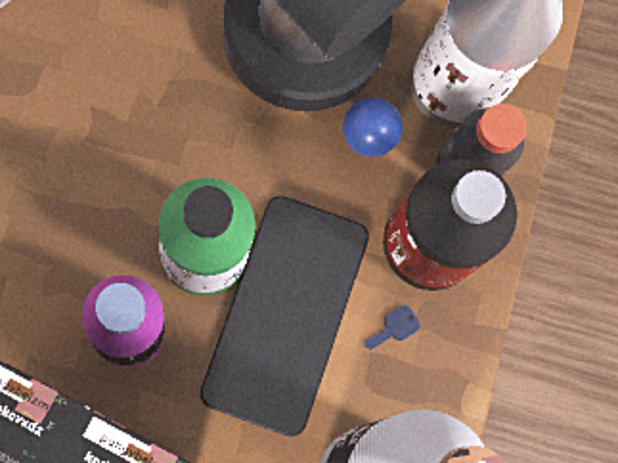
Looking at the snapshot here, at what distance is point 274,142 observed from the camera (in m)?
0.884

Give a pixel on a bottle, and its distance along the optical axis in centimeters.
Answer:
(488, 138), 79.0 centimeters

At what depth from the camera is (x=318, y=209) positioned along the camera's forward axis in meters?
0.869

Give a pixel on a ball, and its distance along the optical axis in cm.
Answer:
[372,127], 85.0 cm

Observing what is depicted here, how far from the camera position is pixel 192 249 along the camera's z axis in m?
0.748

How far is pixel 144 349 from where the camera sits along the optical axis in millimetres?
765

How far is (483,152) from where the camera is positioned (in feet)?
2.647

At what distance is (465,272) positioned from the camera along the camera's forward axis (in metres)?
0.805

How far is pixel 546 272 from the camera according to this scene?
1.596 metres
